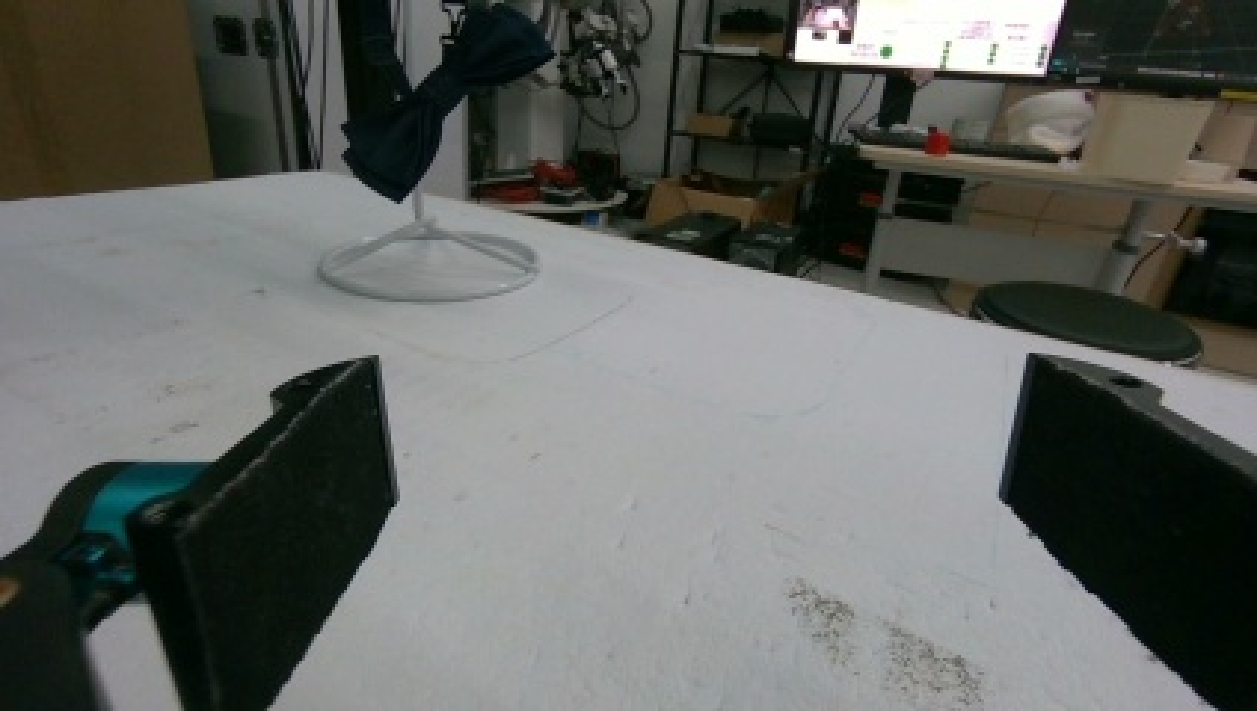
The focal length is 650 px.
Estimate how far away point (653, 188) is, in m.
2.758
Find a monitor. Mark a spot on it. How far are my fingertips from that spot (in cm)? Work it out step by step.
Where the fingertips would meet: at (679, 392), depth ≈ 11.2 cm
Monitor: at (982, 37), depth ≈ 147.0 cm
Forward = object depth - fingertip depth = 147.0 - 11.2 = 135.8 cm
Right of the fingertips ≈ 80.6 cm
Down from the fingertips ≈ -73.7 cm
Straight-line distance = √(forward² + right² + down²) = √(135.8² + 80.6² + (-73.7)²) = 174.3 cm
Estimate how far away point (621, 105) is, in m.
3.251
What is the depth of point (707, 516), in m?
0.210
